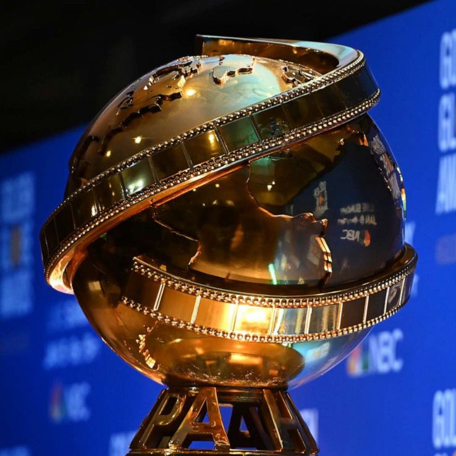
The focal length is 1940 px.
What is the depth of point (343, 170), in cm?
262.5
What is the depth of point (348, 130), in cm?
265.5
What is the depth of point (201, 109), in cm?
259.5
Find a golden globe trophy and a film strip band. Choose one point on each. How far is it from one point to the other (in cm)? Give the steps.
Golden globe trophy: at (232, 286), depth ≈ 254.9 cm
Film strip band: at (204, 157), depth ≈ 253.6 cm
Gap across the image ≈ 17.2 cm
Depth gap = 254.9 - 253.6 = 1.3 cm
Total distance = sqrt(gap across the image^2 + depth gap^2) = sqrt(17.2^2 + 1.3^2) = 17.2 cm
